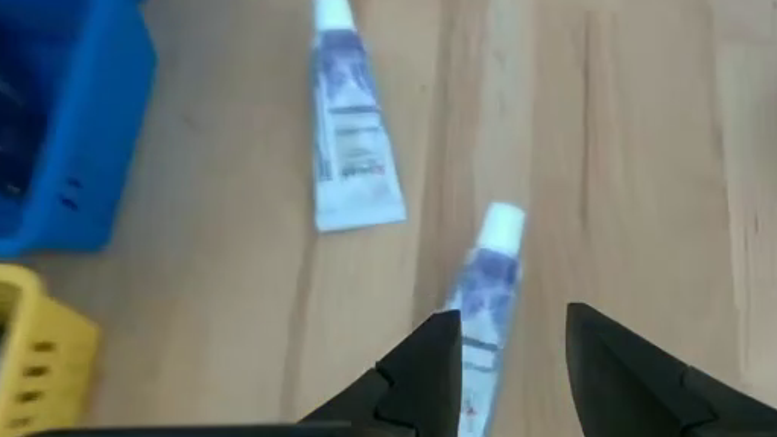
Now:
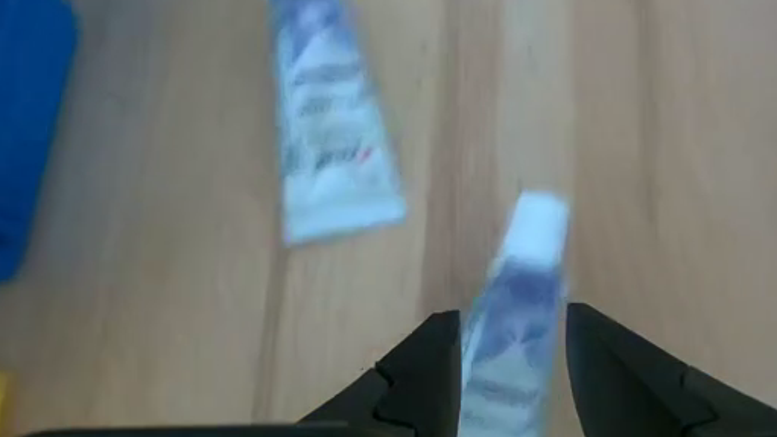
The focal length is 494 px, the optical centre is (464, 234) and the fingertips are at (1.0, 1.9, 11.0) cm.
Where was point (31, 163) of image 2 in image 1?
[119, 161]
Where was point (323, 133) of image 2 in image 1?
[349, 153]
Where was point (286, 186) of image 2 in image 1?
[318, 189]
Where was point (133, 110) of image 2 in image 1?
[196, 126]
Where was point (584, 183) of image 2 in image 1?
[538, 198]
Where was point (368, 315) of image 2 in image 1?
[376, 287]
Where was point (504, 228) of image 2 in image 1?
[478, 228]
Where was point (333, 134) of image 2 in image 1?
[357, 154]
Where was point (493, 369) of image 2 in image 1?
[467, 327]
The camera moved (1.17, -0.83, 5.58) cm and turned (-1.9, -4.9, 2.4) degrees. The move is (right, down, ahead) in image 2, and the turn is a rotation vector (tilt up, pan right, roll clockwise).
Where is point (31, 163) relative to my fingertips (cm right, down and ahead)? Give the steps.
Same point in image 1: (119, 161)
Lens distortion: small
Without the rotation = (119, 161) rotated by (1.9, 4.9, -2.4) degrees = (174, 162)
Shift in x = 174 - 31 = 143 px
Pixels from centre = 174 - 464 = -290 px
Depth = (focal length * move right - pixels from centre * move ahead) / shift = (494 * 1.17 - (-290) * 5.58) / 143 = (577.98 - (-1618.2)) / 143 = 2196.18 / 143 = 15.4 cm
Right of the camera: about -13.7 cm
Down from the camera: about -2.2 cm
Offset = (right, down, depth) - fingertips = (-13.7, -2.2, 15.4) - (1.0, 1.9, 11.0) = (-14.7, -4.1, 4.4) cm
Would the fingertips close on that exact spot? no
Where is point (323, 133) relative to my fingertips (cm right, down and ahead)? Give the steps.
Same point in image 1: (349, 153)
Lens distortion: small
Without the rotation = (349, 153) rotated by (1.9, 4.9, -2.4) degrees = (389, 142)
Shift in x = 389 - 323 = 66 px
Pixels from centre = 389 - 464 = -75 px
Depth = (focal length * move right - pixels from centre * move ahead) / shift = (494 * 1.17 - (-75) * 5.58) / 66 = (577.98 - (-418.5)) / 66 = 996.48 / 66 = 15.1 cm
Right of the camera = (x - centre x) * depth / focal length = (323 - 464) * 15.1 / 494 = -4.3 cm
Down from the camera = (y - centre y) * depth / focal length = (133 - 234) * 15.1 / 494 = -3.1 cm
Offset = (right, down, depth) - fingertips = (-4.3, -3.1, 15.1) - (1.0, 1.9, 11.0) = (-5.3, -5.0, 4.1) cm
Would the fingertips close on that exact spot? no
